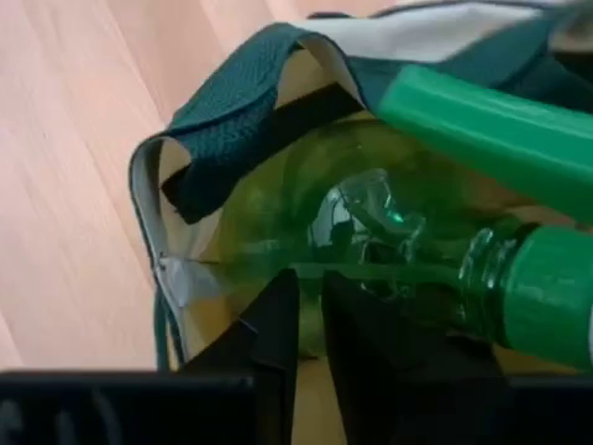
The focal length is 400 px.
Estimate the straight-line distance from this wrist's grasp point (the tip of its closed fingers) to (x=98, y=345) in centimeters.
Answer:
17.9

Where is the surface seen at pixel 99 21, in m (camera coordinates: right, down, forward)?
(-0.115, -0.118, 0.227)

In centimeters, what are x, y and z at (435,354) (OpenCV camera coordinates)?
(2.2, 2.1, 6.5)

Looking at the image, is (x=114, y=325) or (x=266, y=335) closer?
(x=266, y=335)

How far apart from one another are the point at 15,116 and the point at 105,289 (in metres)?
0.118

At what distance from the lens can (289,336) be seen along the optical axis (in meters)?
0.071

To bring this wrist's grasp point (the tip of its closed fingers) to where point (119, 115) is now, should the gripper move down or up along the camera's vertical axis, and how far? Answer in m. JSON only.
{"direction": "up", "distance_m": 0.080}

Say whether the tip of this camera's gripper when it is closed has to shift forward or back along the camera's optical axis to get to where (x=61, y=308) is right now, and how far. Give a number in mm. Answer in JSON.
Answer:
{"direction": "forward", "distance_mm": 121}

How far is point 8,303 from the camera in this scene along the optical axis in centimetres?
23.2

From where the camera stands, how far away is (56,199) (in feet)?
0.753

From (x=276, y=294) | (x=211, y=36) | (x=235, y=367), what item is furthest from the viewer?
(x=211, y=36)

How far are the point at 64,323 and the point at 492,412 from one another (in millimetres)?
250

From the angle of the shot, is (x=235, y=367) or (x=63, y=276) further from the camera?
(x=63, y=276)

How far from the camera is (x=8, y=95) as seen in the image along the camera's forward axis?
230 millimetres

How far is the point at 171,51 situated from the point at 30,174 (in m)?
0.112

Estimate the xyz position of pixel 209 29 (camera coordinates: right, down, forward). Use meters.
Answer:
(-0.050, -0.110, 0.223)

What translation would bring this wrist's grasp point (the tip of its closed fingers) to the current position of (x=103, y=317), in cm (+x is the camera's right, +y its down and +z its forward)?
(-11.8, 3.7, 11.9)

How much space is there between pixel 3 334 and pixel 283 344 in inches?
9.66

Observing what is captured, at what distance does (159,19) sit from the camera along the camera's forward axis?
0.738 ft

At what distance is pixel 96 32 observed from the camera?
22.7 cm

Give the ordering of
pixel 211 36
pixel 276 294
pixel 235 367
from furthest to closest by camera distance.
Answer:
pixel 211 36 > pixel 276 294 > pixel 235 367

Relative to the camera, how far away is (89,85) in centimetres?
22.7

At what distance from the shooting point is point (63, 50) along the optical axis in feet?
0.748

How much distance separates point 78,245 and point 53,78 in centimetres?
10.0

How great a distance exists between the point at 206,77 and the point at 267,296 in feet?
0.572

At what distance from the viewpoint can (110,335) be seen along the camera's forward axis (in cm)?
22.9

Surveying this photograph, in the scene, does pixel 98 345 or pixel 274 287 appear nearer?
pixel 274 287
